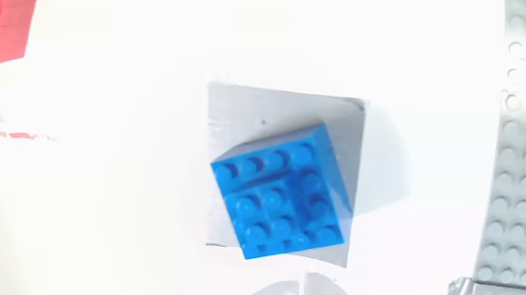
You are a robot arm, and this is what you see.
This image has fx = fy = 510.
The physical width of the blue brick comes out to 0.036 m.
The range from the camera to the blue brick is 0.137 m.
